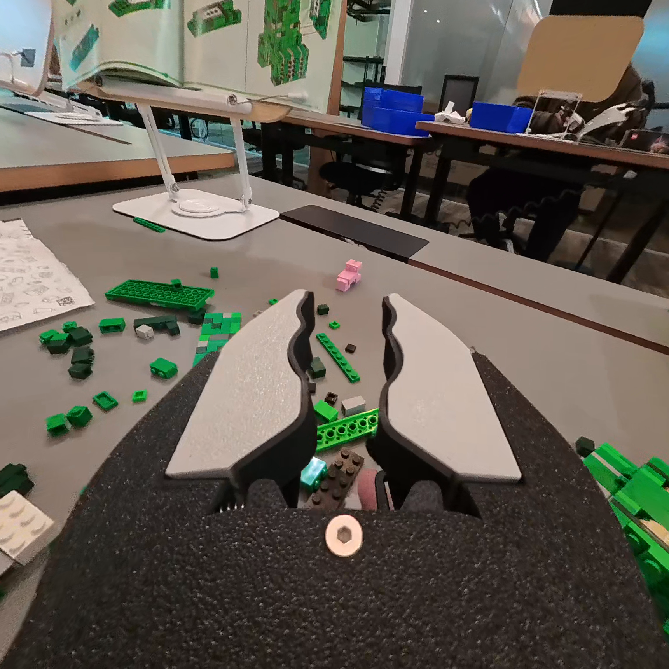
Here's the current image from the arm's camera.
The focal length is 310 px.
Of the dark brown plate at (339, 475) and the long thin green plate at (337, 356), the one sitting further away is the long thin green plate.
Between the green holed plate at (348, 429) and the white printed sheet at (18, 277), the one that lies farther from the camera is the white printed sheet.
Seen from the camera, the green assembled block at (661, 512) lies at a depth of 4.9 inches.
The photo places the small pink brick animal at (350, 274) at a depth of 14.4 inches.
In this image, the depth of the grey brick at (353, 404) is roughly 8.9 inches.
